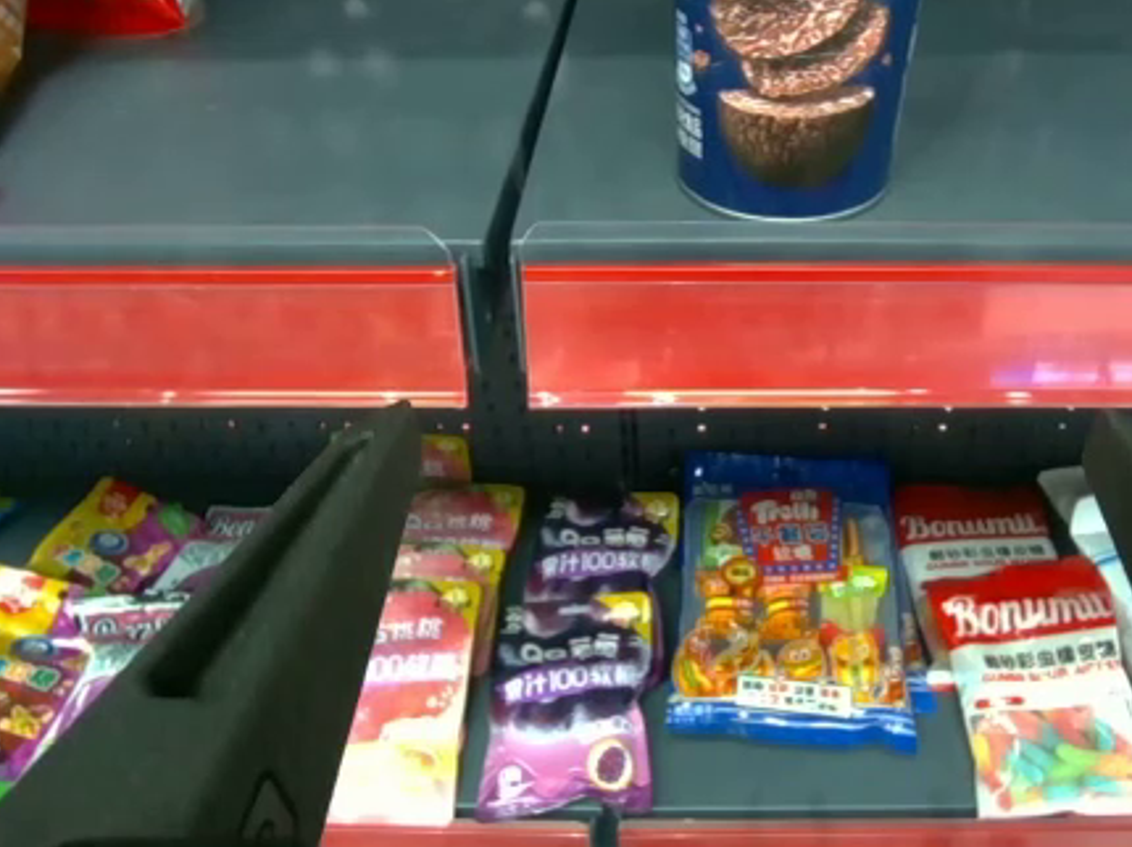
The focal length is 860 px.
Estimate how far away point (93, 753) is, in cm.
7.1
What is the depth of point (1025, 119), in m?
0.311
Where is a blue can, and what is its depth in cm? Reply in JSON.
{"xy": [791, 51], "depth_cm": 24.2}
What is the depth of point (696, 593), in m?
0.601
